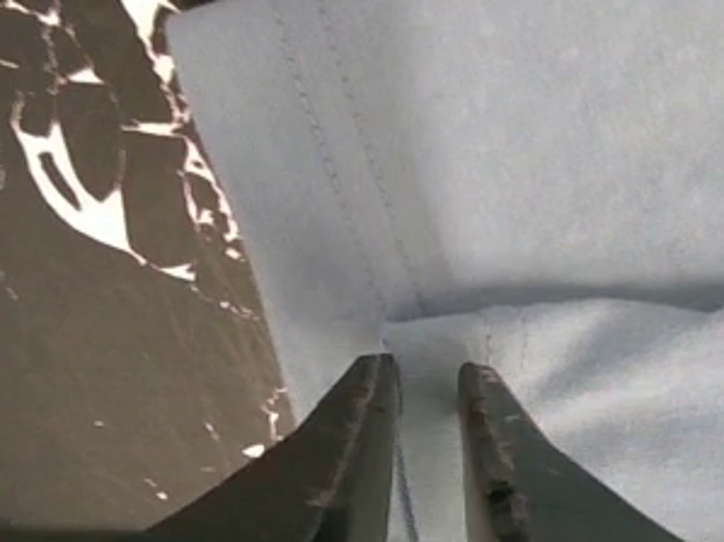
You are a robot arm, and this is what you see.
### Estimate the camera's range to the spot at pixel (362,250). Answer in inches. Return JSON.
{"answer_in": 6.2}

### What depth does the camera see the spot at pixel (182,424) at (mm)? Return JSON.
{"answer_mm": 182}

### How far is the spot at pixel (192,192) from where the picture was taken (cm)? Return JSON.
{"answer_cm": 16.3}

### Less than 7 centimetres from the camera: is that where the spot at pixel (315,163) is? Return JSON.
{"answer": false}

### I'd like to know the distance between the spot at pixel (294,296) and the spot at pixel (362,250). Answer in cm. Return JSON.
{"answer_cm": 1.5}

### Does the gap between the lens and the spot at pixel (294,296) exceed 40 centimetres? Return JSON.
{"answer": false}

